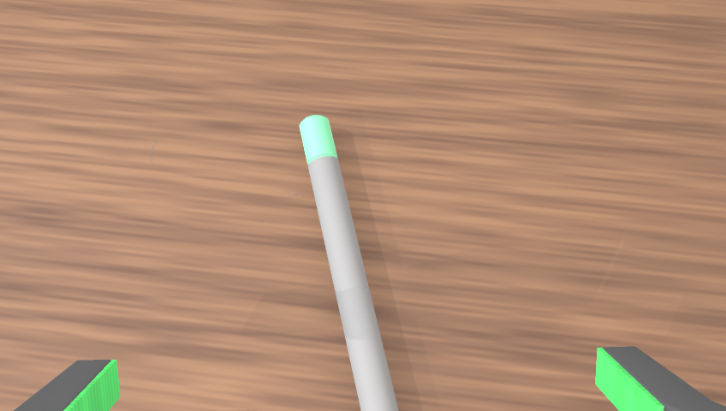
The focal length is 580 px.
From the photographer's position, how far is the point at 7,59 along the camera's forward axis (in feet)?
0.638

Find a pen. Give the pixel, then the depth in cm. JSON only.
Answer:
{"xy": [347, 269], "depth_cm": 15.4}

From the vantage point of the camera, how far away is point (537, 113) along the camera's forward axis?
0.593ft

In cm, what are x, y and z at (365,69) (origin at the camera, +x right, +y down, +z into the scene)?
(0.1, -4.5, 18.9)

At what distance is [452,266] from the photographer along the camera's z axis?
0.535 ft

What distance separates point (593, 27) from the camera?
192mm

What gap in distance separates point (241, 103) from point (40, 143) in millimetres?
64

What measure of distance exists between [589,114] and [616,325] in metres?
0.066

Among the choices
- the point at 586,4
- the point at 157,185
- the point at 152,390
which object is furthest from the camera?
the point at 586,4

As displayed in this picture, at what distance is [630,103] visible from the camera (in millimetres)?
181

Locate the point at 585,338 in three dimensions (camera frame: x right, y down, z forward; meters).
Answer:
(0.060, 0.036, 0.155)

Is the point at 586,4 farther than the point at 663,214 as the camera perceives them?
Yes

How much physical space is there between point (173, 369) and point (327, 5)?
0.128m

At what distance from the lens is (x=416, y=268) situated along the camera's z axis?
16.3 cm

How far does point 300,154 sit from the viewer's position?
0.583 ft

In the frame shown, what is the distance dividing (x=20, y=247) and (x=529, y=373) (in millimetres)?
149

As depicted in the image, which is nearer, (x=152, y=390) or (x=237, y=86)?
(x=152, y=390)

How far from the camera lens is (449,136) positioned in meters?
0.179
